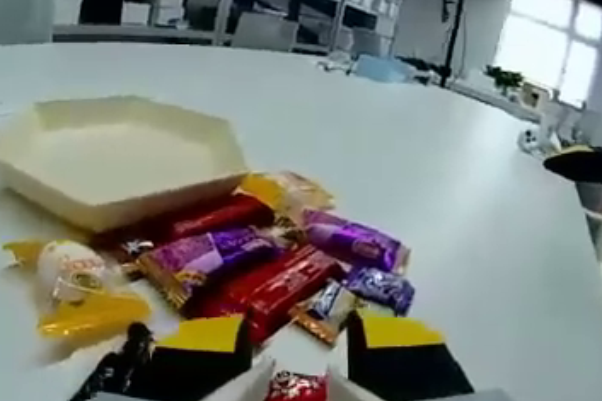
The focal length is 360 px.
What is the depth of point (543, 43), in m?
4.275
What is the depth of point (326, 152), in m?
0.412
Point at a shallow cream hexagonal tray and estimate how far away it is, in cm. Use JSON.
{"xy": [108, 162], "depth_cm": 26.2}
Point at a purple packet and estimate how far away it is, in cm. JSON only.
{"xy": [353, 243], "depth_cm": 22.2}
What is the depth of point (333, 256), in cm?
22.2
